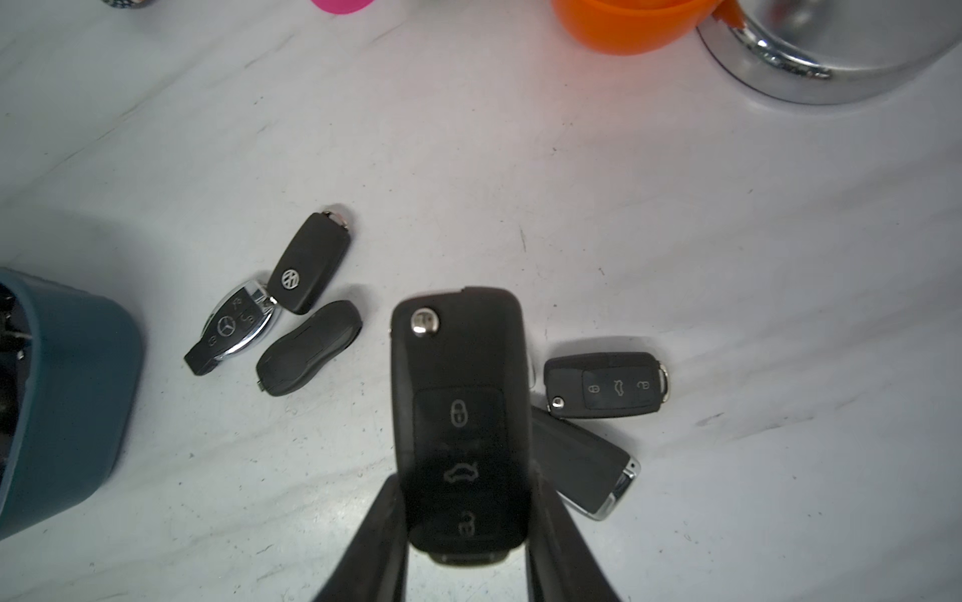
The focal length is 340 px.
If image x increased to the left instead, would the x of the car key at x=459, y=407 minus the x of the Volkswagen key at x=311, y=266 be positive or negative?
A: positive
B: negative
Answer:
B
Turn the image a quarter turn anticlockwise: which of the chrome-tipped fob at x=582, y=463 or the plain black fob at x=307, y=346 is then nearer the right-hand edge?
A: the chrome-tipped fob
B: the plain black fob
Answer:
A
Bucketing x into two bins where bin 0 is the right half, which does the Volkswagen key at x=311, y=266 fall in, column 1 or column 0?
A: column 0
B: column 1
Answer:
B
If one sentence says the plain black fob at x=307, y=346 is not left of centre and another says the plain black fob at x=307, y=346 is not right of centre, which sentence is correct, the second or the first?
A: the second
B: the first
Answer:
A
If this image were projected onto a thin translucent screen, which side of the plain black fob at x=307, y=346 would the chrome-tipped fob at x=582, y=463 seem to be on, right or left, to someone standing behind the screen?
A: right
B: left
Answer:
B
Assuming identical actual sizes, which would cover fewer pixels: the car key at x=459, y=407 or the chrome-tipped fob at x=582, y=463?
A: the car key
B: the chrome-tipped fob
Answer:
B
